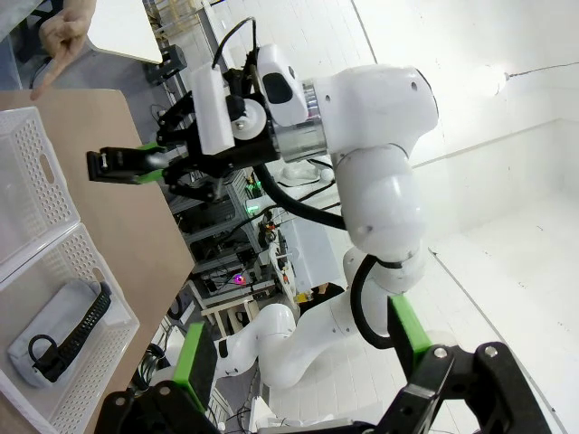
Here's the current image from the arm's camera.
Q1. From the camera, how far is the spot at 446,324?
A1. Close to 126.6 in.

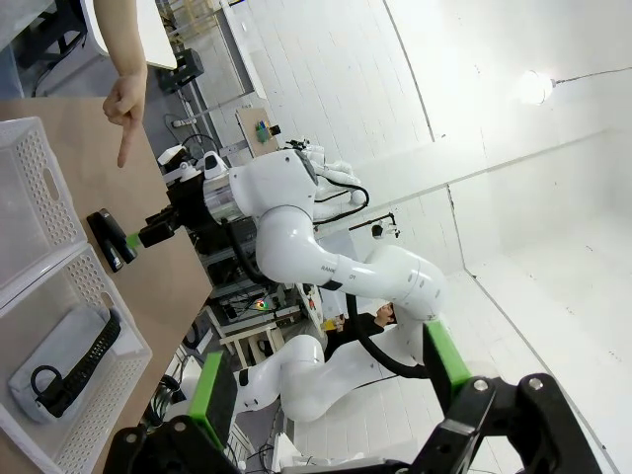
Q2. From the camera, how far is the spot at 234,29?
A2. Close to 111.9 in.

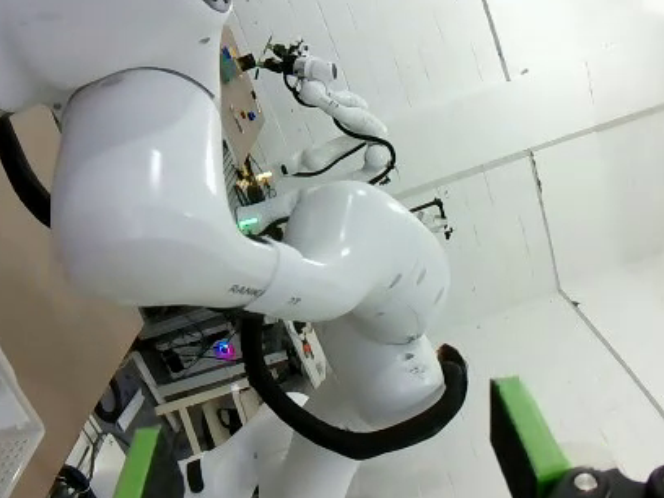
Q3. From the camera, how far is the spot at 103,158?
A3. Close to 10.9 in.

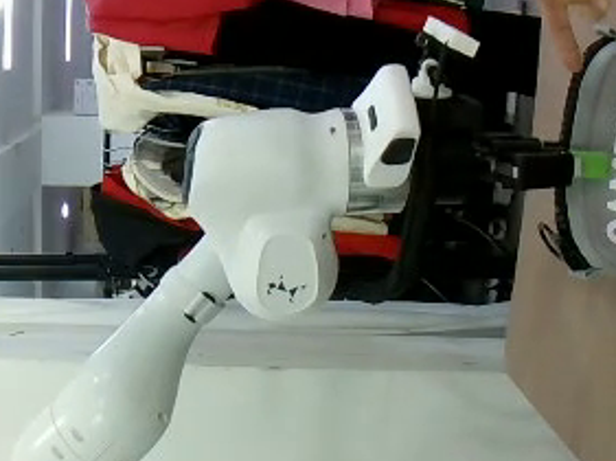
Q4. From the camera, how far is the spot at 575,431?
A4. Close to 31.7 in.

